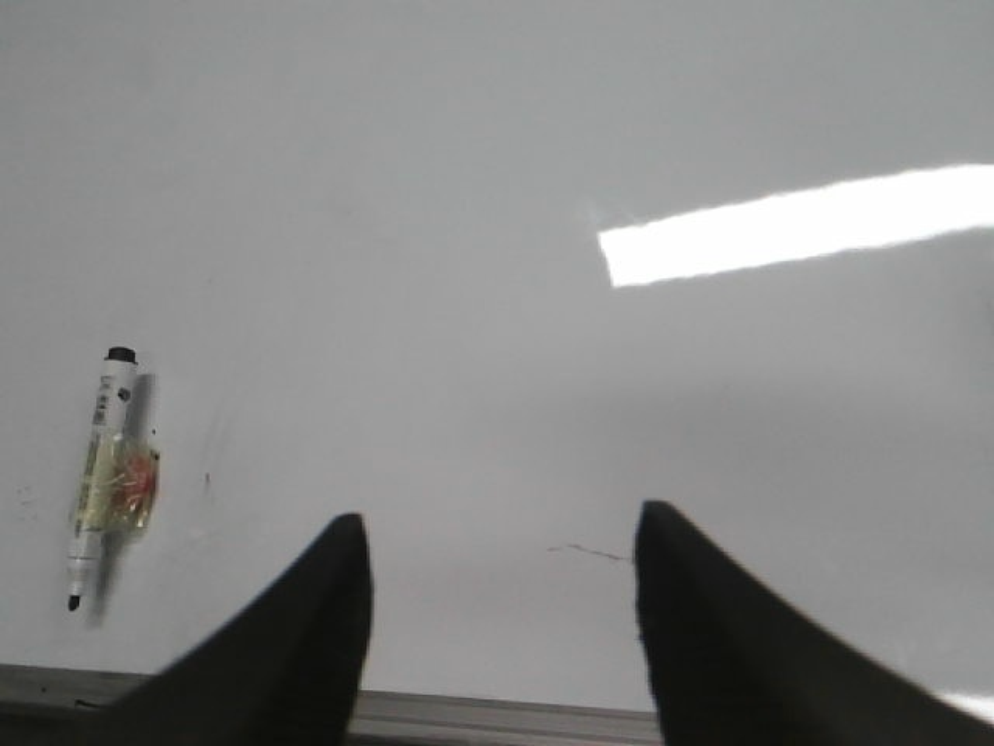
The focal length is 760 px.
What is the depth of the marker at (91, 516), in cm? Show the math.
True size ≈ 13.1 cm
Edge pixels: (74, 610), (124, 348)
Apparent size = √((124 − 74)² + (610 − 348)²) = 267 px
Distance from the camera = focal length × true size / apparent size = 760 × 13.1 / 267 = 37.3 cm
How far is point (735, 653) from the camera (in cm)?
7.7
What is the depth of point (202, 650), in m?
0.078
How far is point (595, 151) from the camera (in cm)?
36.3
